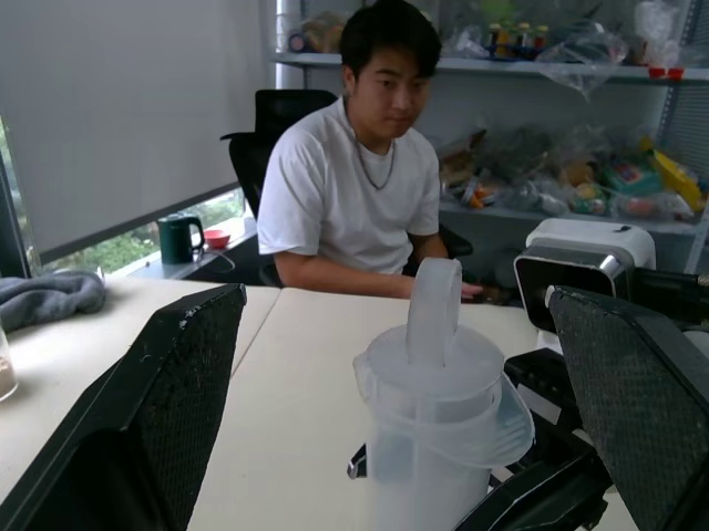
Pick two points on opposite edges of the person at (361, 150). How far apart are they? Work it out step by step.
Physical size ≈ 34.9 cm
Edges: (272, 153), (432, 148)
Size in pixels = √((432 - 272)² + (153 - 148)²) = 160 px
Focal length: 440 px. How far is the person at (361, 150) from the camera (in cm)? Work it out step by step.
Depth = focal length × physical size / size in pixels = 440 × 34.9 / 160 = 96.0 cm
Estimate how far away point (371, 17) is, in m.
0.798
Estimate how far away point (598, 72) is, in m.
1.293
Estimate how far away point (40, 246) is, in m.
0.884
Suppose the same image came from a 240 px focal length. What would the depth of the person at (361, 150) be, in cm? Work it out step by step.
Depth = focal length × physical size / size in pixels = 240 × 34.9 / 160 = 52.4 cm
